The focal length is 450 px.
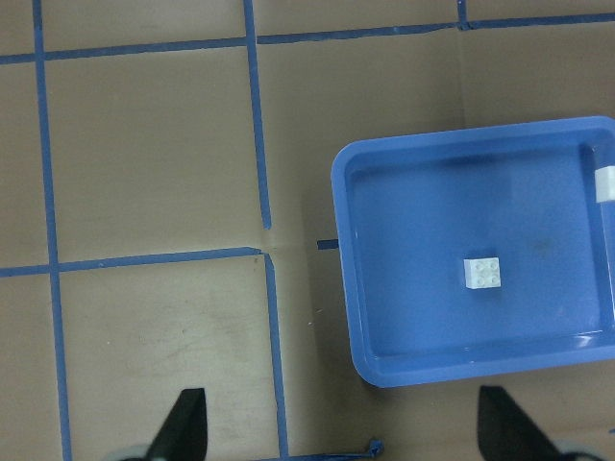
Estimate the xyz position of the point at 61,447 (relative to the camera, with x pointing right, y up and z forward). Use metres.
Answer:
(-0.277, -0.240, 0.494)

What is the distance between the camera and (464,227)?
508 mm

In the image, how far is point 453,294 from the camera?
50.6 centimetres

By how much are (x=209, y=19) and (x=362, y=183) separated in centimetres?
25.7

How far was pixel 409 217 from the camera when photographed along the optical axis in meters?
0.507

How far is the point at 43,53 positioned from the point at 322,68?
0.317 m

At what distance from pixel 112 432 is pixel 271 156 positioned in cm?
35.7

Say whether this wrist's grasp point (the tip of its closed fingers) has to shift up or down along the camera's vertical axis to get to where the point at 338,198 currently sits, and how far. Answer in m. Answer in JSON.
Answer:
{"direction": "up", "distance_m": 0.094}

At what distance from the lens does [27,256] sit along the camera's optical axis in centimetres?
49.9

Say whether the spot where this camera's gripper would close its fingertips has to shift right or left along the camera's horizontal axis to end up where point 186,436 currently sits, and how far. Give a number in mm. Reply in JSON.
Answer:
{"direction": "left", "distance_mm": 46}

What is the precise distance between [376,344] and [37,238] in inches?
15.70

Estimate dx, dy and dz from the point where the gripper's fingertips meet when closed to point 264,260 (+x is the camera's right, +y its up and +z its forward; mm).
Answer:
(-64, 25, 344)

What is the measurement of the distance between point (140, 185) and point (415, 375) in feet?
1.206

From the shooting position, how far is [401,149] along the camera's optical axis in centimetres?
48.2

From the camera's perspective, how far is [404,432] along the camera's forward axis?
19.78 inches

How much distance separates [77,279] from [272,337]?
22.8 cm

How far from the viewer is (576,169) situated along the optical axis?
1.682 ft

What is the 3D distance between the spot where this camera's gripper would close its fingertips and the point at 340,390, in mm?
363

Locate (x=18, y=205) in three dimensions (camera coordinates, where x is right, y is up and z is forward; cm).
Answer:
(-32.8, 3.1, 50.0)

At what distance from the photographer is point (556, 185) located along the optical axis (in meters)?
0.512

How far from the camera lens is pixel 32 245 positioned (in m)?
0.500

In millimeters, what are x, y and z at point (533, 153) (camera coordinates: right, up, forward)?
(257, 91, 512)
